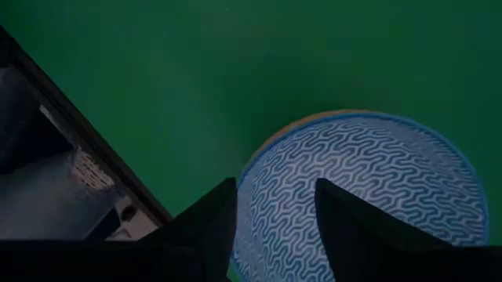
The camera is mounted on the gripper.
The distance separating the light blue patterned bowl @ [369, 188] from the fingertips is 4.2 cm.
